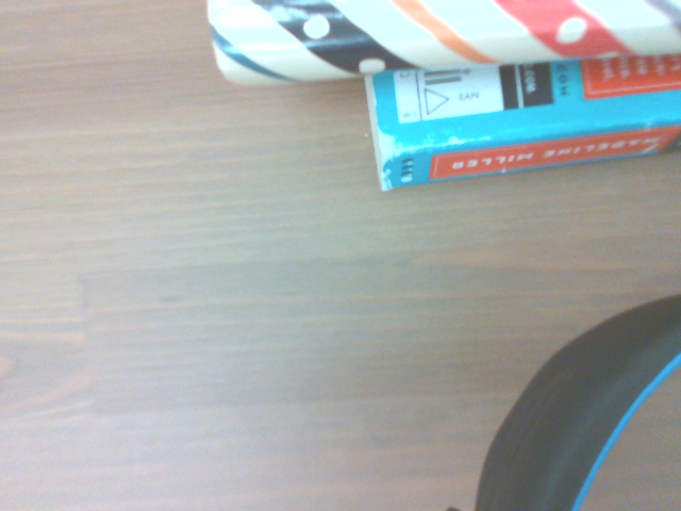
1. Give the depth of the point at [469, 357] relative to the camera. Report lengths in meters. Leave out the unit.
0.246
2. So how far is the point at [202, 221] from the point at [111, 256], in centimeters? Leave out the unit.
3.7
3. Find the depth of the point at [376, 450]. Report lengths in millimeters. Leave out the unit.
248
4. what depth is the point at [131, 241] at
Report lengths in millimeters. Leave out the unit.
247
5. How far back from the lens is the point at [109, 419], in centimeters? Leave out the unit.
25.1
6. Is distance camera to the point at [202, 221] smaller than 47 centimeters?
Yes
